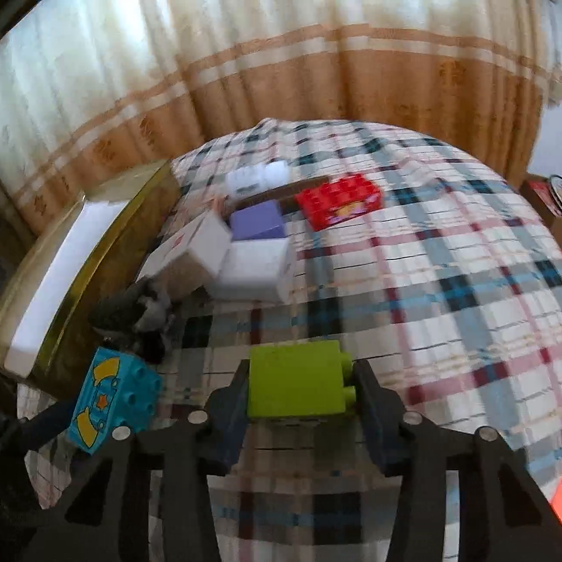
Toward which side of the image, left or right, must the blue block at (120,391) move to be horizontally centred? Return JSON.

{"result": "right"}

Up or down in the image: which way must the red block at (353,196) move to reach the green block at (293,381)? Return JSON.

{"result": "down"}

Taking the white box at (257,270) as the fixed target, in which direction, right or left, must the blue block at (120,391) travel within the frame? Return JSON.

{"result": "right"}

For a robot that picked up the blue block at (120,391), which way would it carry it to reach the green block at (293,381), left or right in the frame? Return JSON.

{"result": "right"}

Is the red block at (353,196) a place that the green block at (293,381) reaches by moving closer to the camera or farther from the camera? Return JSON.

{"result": "farther"}

